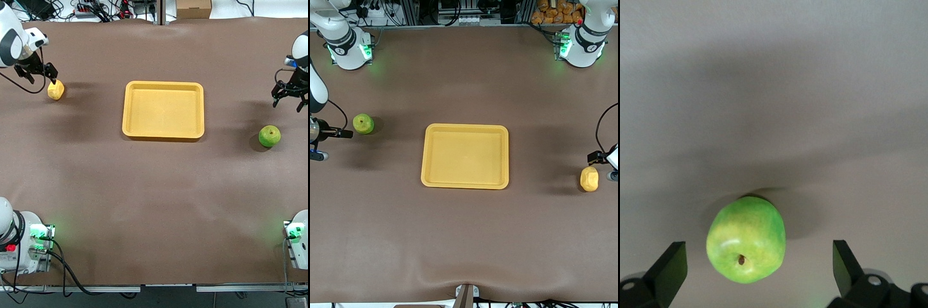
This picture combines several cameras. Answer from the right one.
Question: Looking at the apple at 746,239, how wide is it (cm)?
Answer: Roughly 8.2 centimetres.

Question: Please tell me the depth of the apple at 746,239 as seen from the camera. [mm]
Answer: Roughly 227 millimetres.

